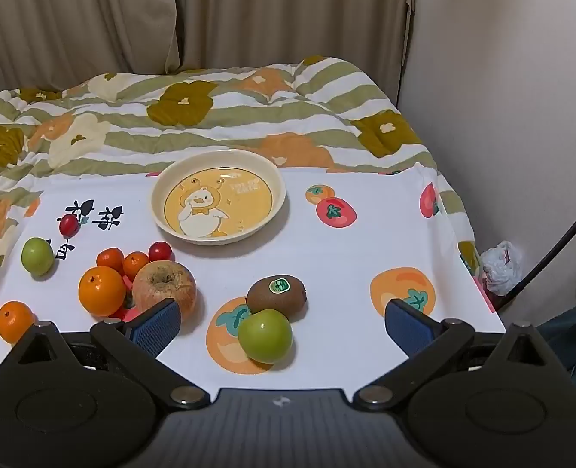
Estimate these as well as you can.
**Question:** Is the surface at (190, 345) farther from the camera than the surface at (115, 78), or is it the other way around?
**Answer:** surface at (115, 78)

**Question:** Is the surface at (434, 117) farther from the camera than the surface at (141, 178), or is it the other way around?
**Answer:** surface at (434, 117)

**Question:** Is the surface at (363, 220) farther from the camera than the surface at (527, 313), or is it the other way around?
**Answer:** surface at (527, 313)

**Question:** Are the camera and the surface at (357, 177) separated by more than 31 centimeters?
**Answer:** Yes

